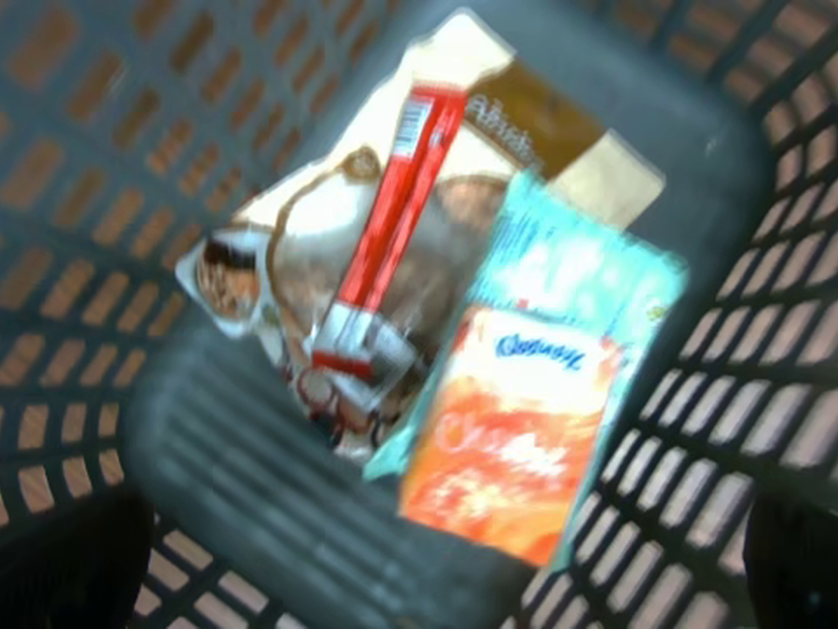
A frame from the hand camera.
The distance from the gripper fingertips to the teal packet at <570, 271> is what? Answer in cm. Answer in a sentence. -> The Euclidean distance from the gripper fingertips to the teal packet at <570, 271> is 12.5cm.
